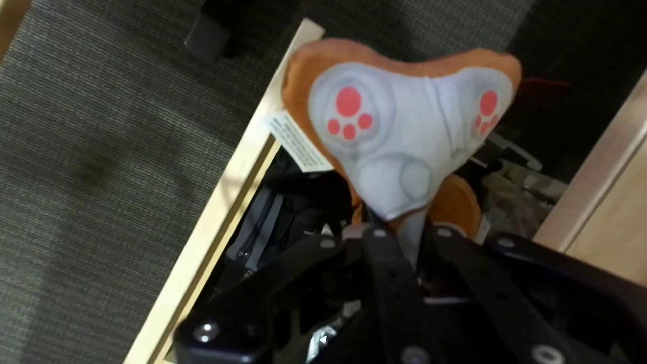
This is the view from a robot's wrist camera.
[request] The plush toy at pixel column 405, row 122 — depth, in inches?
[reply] Approximately 5.0 in
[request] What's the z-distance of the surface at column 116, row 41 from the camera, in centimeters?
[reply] Approximately 89.6 cm
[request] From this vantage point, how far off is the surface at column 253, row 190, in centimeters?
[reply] Approximately 33.7 cm
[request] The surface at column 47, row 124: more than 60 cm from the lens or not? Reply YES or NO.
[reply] YES
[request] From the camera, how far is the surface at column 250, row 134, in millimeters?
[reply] Approximately 296 mm
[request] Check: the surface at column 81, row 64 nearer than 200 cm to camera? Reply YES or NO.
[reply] YES
